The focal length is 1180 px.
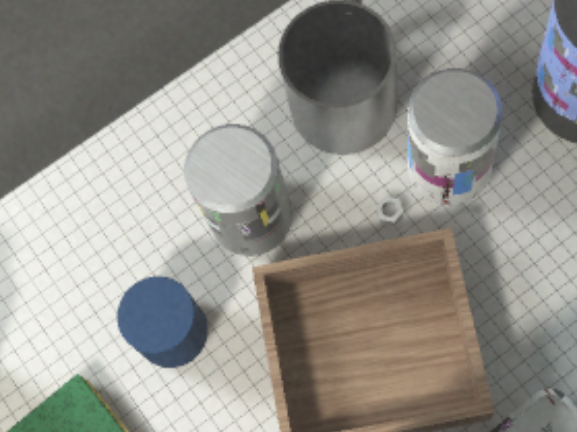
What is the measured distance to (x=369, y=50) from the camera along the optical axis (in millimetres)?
938

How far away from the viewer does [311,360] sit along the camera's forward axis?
2.937 feet

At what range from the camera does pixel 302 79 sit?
3.159 ft

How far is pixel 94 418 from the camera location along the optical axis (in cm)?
87.4

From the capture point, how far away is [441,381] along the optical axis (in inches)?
34.69

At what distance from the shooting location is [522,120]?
3.078 feet

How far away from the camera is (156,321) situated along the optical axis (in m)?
0.853

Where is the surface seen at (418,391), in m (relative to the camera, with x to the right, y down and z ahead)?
(0.097, 0.131, 0.881)

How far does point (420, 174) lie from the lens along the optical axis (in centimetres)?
88.1

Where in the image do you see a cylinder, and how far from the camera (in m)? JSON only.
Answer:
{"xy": [162, 321], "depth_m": 0.853}

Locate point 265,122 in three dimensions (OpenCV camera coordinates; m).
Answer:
(-0.018, -0.076, 0.959)
